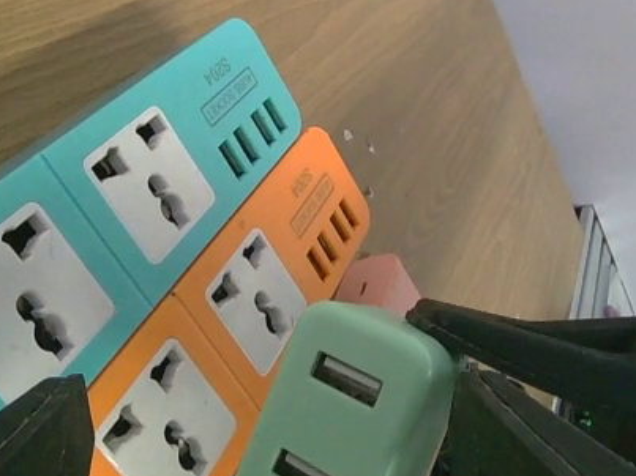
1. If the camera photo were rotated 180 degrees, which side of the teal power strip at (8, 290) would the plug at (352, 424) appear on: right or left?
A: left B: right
A: left
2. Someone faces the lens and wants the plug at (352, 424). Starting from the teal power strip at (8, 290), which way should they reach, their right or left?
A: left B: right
A: left
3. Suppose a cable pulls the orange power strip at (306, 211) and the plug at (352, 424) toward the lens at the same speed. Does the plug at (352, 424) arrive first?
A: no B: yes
B: yes
